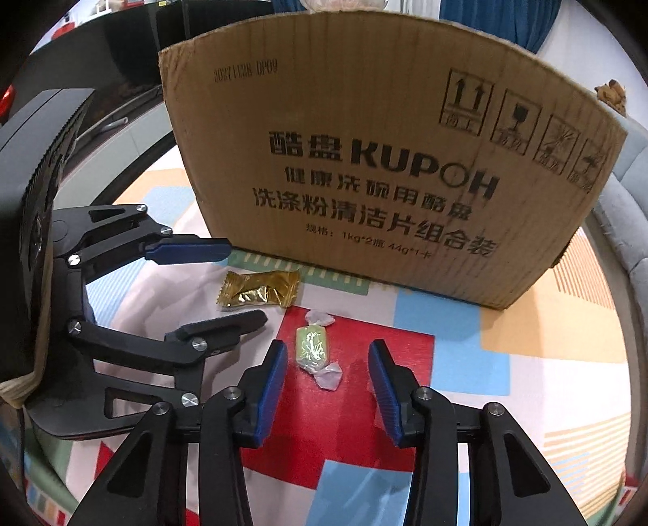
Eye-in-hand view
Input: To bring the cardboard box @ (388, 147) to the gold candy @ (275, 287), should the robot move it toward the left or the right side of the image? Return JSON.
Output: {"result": "left"}
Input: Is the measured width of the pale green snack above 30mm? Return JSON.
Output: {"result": false}
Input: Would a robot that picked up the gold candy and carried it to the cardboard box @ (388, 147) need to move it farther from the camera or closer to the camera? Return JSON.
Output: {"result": "closer"}
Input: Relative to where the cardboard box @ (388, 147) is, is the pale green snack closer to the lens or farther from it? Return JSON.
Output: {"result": "farther"}
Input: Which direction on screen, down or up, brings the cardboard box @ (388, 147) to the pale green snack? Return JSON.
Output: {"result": "down"}
